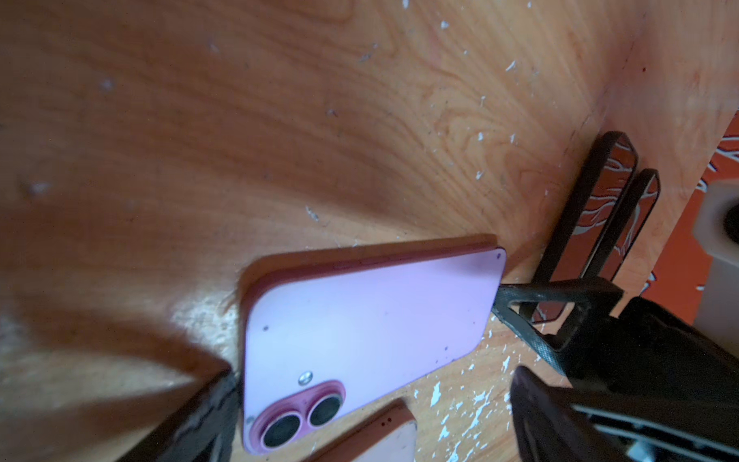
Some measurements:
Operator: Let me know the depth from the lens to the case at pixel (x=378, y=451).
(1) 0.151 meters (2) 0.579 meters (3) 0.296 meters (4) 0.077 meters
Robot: (1)
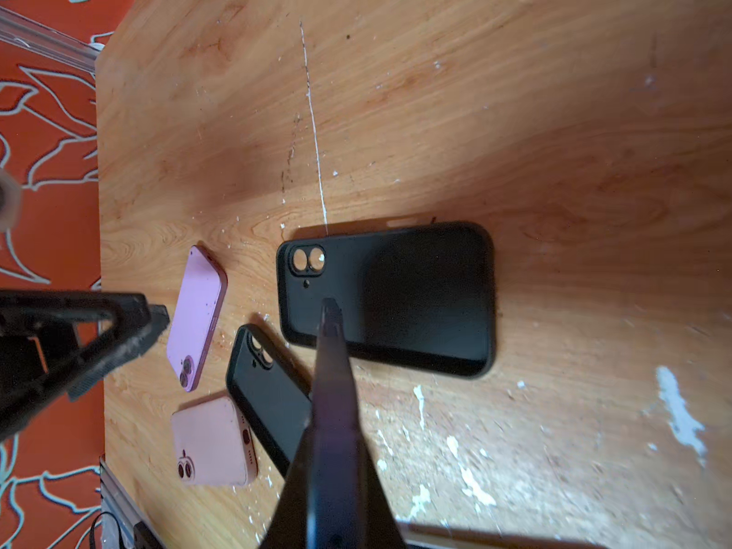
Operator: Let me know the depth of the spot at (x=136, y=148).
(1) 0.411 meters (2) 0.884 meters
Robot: (1)
